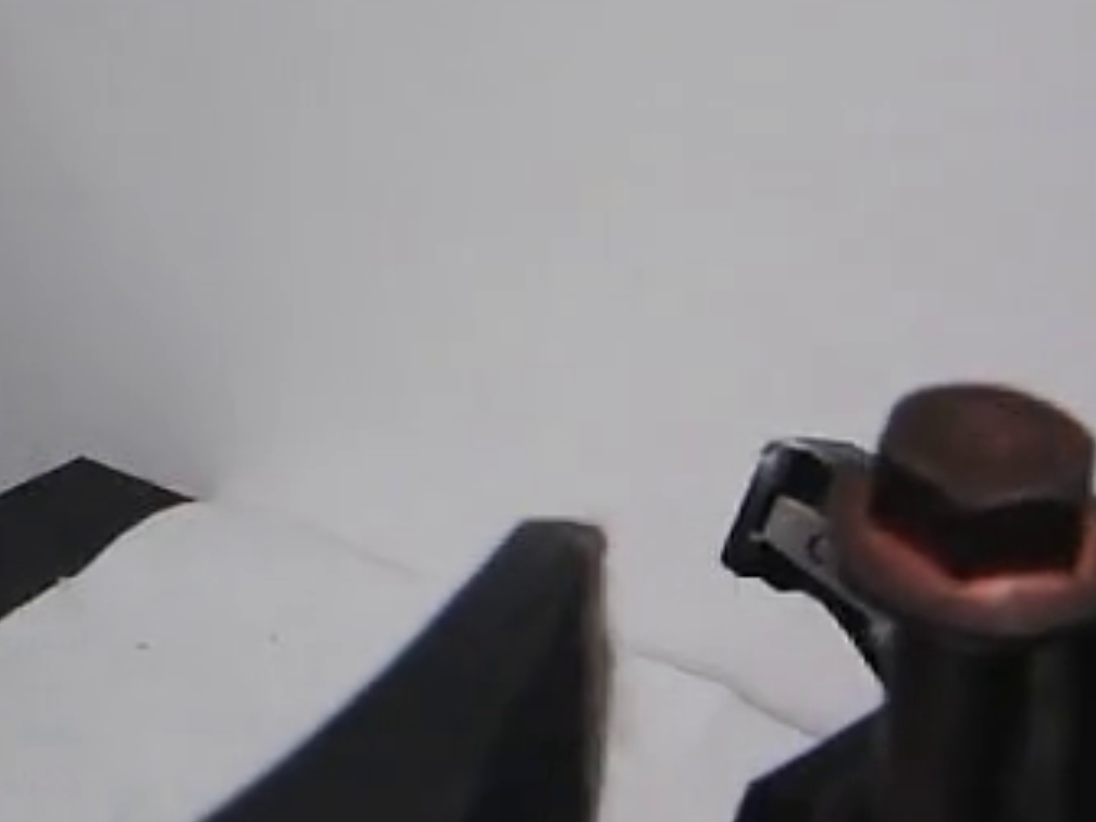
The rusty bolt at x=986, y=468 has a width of 0.5 in.
